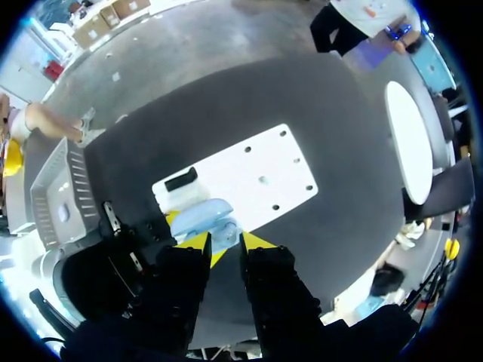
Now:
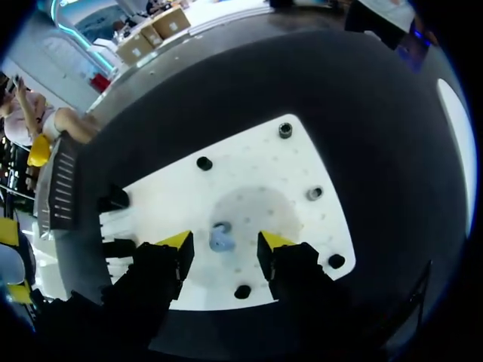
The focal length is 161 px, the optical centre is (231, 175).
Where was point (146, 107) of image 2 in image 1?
[179, 106]
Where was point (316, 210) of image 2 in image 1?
[298, 167]
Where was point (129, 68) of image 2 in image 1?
[84, 51]
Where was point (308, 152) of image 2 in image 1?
[293, 144]
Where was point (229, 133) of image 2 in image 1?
[255, 133]
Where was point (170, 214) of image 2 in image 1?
[232, 178]
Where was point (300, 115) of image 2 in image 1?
[287, 124]
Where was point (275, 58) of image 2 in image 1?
[272, 83]
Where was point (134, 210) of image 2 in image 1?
[200, 181]
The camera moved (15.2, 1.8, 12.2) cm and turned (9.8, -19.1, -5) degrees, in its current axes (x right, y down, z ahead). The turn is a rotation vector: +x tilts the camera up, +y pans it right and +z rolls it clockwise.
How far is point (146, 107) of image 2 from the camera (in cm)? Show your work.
In image 1: (179, 106)
Lens distortion: too large to triangulate
Depth ≈ 22.1 cm
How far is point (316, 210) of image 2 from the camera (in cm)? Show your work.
In image 1: (298, 167)
Lens distortion: too large to triangulate
Depth ≈ 11.1 cm
